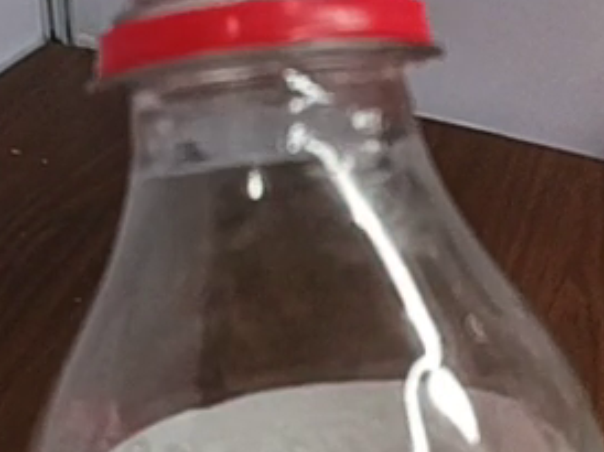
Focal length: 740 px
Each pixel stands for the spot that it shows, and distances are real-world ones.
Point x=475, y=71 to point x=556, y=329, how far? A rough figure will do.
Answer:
34 centimetres
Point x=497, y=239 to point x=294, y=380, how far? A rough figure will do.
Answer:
53 centimetres
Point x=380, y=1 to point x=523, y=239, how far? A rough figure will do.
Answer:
53 centimetres
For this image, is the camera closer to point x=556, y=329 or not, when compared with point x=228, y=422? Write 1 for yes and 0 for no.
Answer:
0
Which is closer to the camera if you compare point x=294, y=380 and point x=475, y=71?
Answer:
point x=294, y=380
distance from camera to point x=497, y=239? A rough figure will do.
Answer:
56 centimetres
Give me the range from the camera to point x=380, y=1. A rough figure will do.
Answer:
6 centimetres
